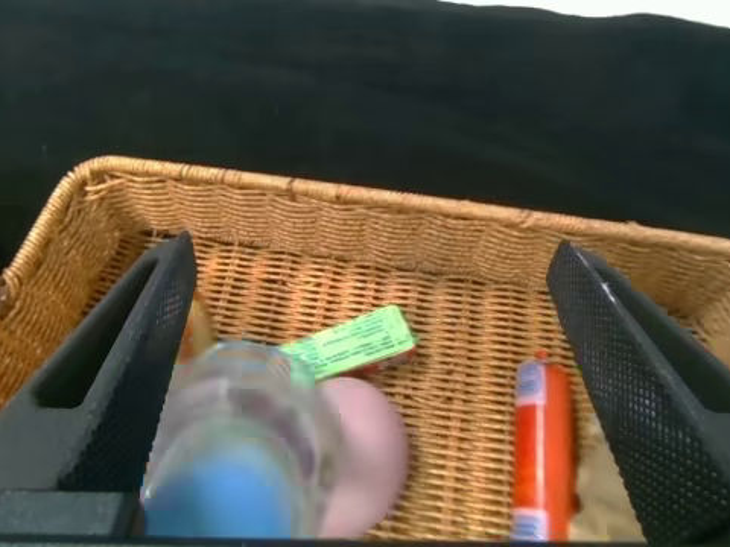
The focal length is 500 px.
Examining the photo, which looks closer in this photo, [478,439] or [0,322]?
[0,322]

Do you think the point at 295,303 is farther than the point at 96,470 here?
Yes

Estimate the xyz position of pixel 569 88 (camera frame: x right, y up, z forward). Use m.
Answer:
(0.172, 0.156, 0.426)

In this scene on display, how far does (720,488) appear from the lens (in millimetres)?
73

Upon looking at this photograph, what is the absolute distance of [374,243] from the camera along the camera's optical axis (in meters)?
0.31

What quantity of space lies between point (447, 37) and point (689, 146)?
0.724ft

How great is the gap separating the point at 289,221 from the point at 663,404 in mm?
245

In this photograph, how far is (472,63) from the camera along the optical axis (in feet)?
1.44

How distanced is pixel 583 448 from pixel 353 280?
16.0 centimetres

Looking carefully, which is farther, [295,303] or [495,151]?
[495,151]

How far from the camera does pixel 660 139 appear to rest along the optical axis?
401 millimetres

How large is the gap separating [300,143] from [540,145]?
7.35 inches

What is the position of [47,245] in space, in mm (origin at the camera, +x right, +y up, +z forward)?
(-175, 16, 261)

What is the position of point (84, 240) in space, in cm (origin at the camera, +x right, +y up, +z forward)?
(-17.2, 2.0, 29.1)

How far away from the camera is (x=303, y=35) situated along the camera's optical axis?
451mm

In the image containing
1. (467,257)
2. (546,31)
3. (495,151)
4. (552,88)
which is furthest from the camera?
(546,31)

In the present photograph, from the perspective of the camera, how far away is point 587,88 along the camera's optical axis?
42.8 cm

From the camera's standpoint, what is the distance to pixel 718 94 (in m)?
0.43

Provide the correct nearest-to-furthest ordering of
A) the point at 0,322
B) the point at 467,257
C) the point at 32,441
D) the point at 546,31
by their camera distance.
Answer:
the point at 32,441 → the point at 0,322 → the point at 467,257 → the point at 546,31

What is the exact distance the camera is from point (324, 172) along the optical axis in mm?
370

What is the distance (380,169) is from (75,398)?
0.31 meters

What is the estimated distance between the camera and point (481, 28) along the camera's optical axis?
1.529 ft

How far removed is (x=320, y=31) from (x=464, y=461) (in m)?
0.39
